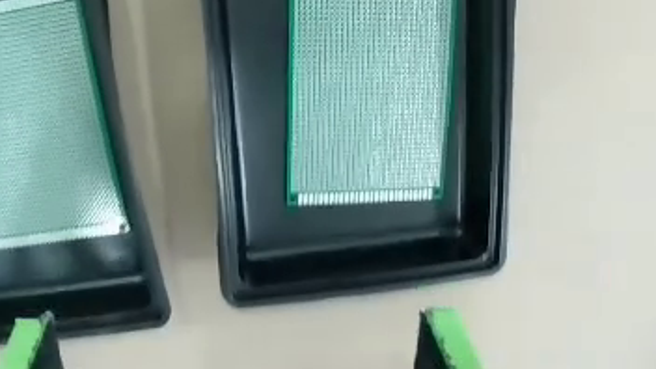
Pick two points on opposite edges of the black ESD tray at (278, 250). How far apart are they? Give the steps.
True size ≈ 13.5 cm
Opposite edges: (210, 93), (511, 67)
Size in pixels = sqrt((511 - 210)^2 + (93 - 67)^2) = 302 px
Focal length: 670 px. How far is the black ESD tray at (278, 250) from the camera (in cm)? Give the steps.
Distance from the camera = focal length * true size / size in pixels = 670 * 13.5 / 302 = 30.0 cm
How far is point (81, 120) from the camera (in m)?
0.30
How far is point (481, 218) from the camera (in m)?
0.31
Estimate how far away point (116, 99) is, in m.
0.28
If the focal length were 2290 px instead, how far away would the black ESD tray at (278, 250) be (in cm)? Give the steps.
Distance from the camera = focal length * true size / size in pixels = 2290 * 13.5 / 302 = 102.4 cm
